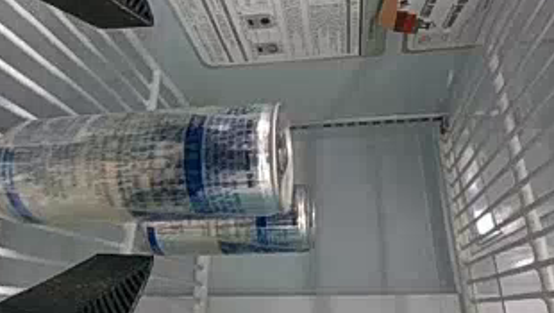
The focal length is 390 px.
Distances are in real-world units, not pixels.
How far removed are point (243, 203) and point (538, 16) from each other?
8.02 inches

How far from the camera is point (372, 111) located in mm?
429

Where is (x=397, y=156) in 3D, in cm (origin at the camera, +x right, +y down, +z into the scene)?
(14.8, 0.0, 47.1)

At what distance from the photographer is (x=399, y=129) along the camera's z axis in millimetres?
462

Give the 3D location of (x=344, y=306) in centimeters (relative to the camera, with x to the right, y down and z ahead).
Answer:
(7.0, 15.6, 40.6)

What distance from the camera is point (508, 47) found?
0.26 m

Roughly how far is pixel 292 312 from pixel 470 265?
186 mm

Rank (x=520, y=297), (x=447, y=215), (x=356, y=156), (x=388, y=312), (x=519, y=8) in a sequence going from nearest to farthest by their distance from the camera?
(x=519, y=8)
(x=520, y=297)
(x=388, y=312)
(x=447, y=215)
(x=356, y=156)

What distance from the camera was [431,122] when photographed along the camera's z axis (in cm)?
44.3

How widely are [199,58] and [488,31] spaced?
0.24 meters

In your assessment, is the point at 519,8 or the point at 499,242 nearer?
the point at 519,8

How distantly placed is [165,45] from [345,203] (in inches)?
10.54

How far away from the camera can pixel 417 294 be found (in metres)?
0.40

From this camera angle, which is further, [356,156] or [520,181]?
[356,156]

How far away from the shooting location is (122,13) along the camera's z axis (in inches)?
6.25

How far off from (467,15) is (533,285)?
0.28 m

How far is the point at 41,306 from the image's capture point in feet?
0.41

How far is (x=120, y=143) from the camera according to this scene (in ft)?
0.56

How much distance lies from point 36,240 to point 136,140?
43.4 centimetres

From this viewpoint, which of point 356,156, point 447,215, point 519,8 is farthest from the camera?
point 356,156

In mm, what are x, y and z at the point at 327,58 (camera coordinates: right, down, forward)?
(46, -89, 344)

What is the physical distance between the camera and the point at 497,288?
32.3cm

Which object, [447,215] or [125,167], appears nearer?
[125,167]
